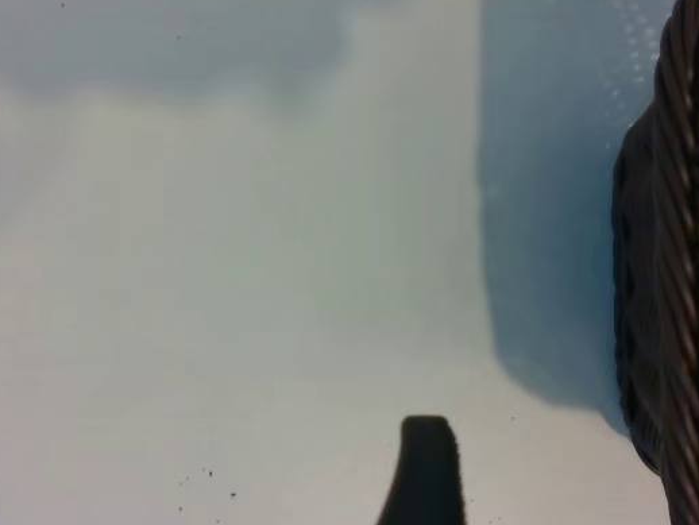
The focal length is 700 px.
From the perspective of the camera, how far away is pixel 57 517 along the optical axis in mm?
298

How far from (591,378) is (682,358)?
0.093m

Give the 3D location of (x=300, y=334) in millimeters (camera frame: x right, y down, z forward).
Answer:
(-21, 30, 294)

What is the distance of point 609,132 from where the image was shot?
294 millimetres

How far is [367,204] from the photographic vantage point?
290 millimetres

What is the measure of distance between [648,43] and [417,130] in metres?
0.103

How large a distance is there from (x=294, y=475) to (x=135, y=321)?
9.3 cm

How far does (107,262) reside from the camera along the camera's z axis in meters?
0.289

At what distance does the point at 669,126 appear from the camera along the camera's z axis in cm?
21.4

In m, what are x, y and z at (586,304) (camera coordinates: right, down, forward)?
(0.100, 0.018, 0.298)

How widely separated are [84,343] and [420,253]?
0.145 m

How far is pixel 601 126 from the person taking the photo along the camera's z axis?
294 mm

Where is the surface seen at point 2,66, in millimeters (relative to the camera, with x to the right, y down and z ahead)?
(-141, -80, 281)

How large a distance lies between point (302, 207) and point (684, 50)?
0.150m

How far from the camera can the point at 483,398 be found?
298mm

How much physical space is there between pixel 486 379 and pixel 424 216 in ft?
0.242

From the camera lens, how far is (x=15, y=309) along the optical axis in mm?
290

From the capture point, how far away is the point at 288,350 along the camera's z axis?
29.4cm
